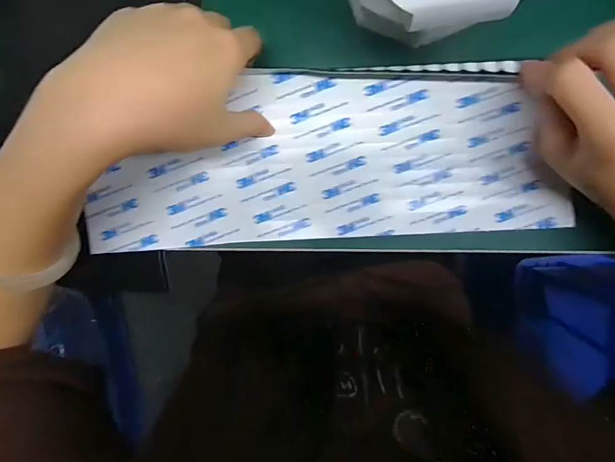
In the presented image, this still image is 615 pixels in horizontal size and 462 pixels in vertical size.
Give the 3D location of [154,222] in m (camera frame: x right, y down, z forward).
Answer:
(-0.106, -0.006, 0.255)

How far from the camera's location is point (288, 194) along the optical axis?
0.844 feet

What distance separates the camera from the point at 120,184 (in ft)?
0.830

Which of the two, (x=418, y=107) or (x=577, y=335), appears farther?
(x=577, y=335)

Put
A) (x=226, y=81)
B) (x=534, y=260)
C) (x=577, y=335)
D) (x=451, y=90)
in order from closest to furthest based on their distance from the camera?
1. (x=226, y=81)
2. (x=451, y=90)
3. (x=577, y=335)
4. (x=534, y=260)

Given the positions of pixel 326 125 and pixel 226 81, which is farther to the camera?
pixel 326 125

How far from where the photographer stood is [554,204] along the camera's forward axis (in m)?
0.249

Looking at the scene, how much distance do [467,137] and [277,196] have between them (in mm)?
133

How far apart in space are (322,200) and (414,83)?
0.094 metres

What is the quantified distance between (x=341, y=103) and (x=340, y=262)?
7.41 inches

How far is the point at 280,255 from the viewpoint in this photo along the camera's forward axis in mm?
382

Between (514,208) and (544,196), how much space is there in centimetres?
2.0

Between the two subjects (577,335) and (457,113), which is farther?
(577,335)

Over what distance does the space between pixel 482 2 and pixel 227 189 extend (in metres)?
0.176

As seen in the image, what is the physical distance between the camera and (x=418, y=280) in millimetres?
449

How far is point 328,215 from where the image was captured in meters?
0.259

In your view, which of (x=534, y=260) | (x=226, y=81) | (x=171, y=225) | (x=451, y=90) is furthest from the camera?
(x=534, y=260)

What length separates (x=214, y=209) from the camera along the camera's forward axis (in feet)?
0.844

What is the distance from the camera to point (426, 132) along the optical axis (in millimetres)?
244

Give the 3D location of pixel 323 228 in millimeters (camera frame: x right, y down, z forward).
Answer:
(11, -2, 260)

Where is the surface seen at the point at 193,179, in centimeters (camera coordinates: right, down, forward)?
(-7.7, -3.5, 25.2)

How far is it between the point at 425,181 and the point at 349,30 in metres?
0.115

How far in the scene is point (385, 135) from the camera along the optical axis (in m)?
0.246
